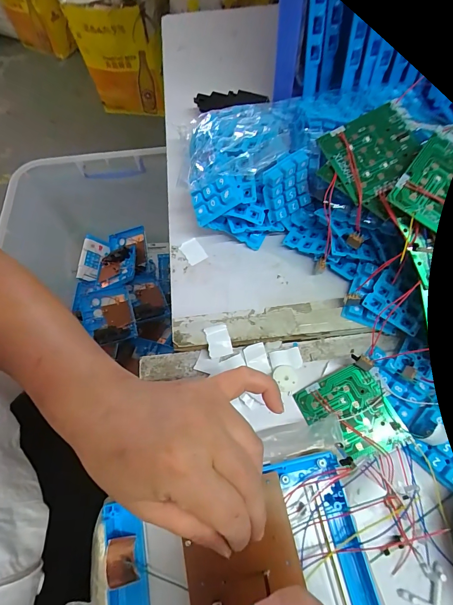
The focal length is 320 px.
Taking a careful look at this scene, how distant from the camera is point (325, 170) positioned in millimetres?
286

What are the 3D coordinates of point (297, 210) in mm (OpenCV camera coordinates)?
(72, -93, 321)

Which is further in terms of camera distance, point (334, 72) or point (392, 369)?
point (334, 72)

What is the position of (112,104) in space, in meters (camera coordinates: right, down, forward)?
(-0.520, -0.904, 1.459)

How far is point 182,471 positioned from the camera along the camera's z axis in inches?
6.32

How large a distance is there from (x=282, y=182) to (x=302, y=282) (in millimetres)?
97

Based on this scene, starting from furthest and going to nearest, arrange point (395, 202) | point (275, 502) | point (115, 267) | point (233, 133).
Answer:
point (115, 267) > point (233, 133) > point (395, 202) > point (275, 502)

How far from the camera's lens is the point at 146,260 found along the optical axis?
1051 millimetres

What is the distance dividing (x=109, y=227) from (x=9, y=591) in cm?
106.1

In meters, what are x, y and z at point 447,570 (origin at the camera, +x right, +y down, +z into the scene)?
(0.160, 0.194, 0.231)

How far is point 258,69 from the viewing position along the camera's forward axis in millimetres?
672

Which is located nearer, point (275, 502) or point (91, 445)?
point (91, 445)

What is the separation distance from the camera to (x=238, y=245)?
33.9 centimetres

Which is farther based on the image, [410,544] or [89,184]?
[89,184]

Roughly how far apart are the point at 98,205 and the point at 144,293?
0.359 meters

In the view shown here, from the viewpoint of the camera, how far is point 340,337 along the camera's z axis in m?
0.307

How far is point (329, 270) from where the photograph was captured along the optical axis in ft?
1.057

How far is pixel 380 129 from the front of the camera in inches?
10.86

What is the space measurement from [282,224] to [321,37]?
0.711 ft

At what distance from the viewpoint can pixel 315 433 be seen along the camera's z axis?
247 mm

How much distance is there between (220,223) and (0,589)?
30.9cm

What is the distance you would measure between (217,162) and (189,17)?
46.3cm

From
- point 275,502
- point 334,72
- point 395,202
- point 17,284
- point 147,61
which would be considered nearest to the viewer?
point 275,502
